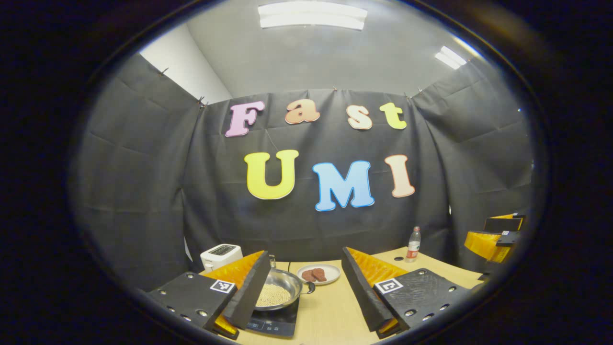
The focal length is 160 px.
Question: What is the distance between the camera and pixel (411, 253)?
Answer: 54.5 centimeters

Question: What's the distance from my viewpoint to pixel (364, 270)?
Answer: 9.0 centimeters

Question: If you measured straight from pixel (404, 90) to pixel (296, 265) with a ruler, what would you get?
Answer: 289.3 centimeters

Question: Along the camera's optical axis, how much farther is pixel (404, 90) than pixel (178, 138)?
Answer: 89.2 centimeters

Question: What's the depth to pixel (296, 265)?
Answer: 75.1 centimeters

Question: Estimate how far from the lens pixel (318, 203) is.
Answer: 89.3 centimeters

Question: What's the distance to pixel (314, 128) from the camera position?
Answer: 100.0 centimeters

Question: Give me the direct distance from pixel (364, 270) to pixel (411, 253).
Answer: 76.2 centimeters

